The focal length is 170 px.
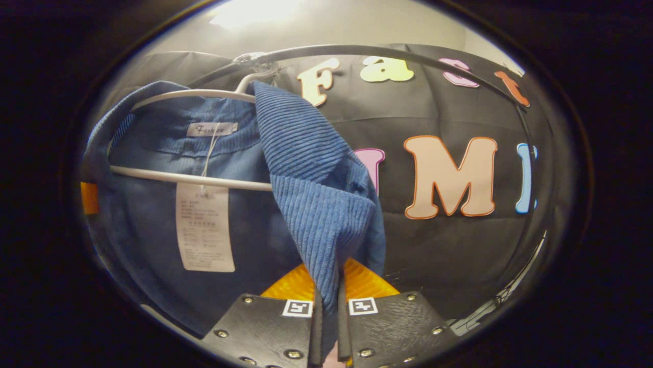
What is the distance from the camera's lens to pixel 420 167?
1.454 feet

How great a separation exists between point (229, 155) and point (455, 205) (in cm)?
58.0

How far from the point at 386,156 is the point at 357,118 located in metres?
0.201

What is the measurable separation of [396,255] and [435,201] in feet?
0.791

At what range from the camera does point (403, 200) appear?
0.486m

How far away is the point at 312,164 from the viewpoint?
11.7 centimetres

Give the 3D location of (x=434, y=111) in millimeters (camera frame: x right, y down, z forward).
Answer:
(374, -305, 417)

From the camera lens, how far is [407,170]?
18.66 inches

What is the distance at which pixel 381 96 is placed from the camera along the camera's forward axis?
0.518 metres

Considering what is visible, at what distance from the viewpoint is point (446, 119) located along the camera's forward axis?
1.298 ft

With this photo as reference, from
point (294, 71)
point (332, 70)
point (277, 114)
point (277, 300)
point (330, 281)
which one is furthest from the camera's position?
point (294, 71)

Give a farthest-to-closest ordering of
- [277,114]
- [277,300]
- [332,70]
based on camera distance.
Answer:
[332,70] > [277,114] > [277,300]

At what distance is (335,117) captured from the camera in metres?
0.605

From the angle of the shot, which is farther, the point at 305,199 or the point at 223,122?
the point at 223,122

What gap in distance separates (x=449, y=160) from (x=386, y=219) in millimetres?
304

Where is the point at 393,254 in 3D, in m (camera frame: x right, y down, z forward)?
(0.222, 0.255, 0.479)

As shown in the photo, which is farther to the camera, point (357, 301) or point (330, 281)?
point (330, 281)

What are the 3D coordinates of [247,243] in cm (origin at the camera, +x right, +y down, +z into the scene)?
(-8.3, 6.4, 14.2)

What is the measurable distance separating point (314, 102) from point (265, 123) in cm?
67.2

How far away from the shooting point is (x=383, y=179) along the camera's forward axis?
517 mm

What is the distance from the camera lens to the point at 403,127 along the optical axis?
1.532ft

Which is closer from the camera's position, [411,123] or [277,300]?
[277,300]

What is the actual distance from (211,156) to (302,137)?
0.102 meters
